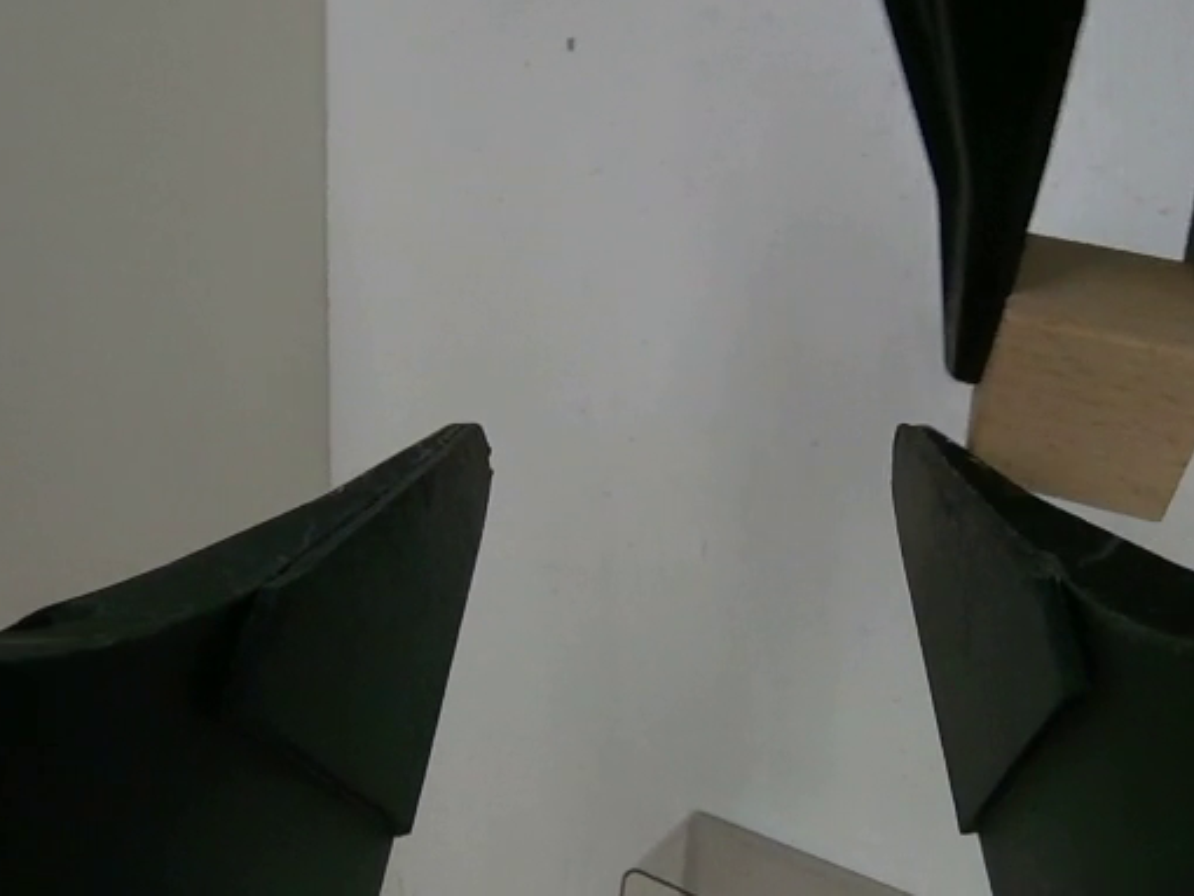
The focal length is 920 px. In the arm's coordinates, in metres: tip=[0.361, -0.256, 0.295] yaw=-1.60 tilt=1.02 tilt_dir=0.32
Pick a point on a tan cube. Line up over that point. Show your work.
Tan cube: at (1110, 368)
Going straight down, the gripper lands at: (1025, 406)
Error right in the picture ≈ 0.065 m
Error up in the picture ≈ 0.012 m
Picture right, in the arm's axes = (cos(yaw), sin(yaw)) = (cos(-1.60), sin(-1.60)) = (-0.029, -1.000)
Picture up, in the arm's axes = (-sin(yaw), cos(yaw)) = (1.000, -0.029)
Move = error right * picture right + error up * picture up = 0.065 * (-0.029, -1.000) + 0.012 * (1.000, -0.029) = (0.010, -0.065) m
New position = tip + move = (0.361, -0.256) + (0.010, -0.065) = (0.371, -0.321) m
Distance to move = sqrt(0.010^2 + (-0.065)^2) = 0.066 m
Already lined up (within 0.02 m)? 0.066 >= 0.02, so no
